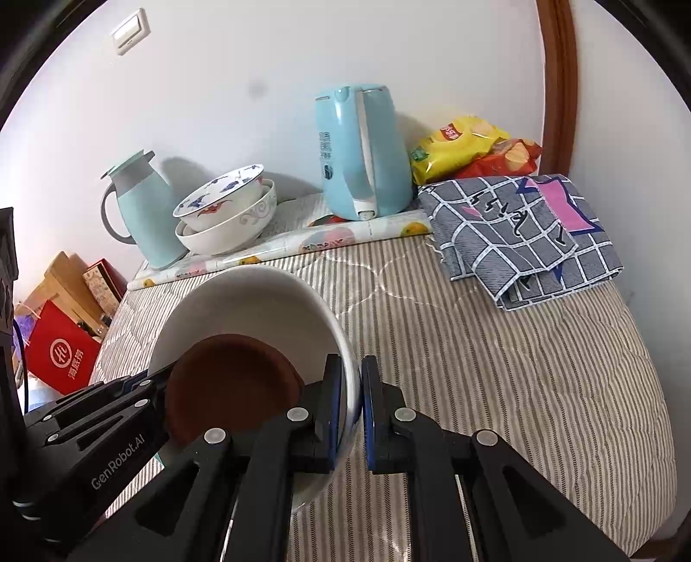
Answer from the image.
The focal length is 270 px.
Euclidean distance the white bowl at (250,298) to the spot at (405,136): 45.0 cm
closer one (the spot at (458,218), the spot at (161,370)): The spot at (161,370)
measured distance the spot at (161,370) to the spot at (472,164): 46.1 cm
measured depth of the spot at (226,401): 11.2 cm
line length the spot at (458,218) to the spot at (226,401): 27.8 cm
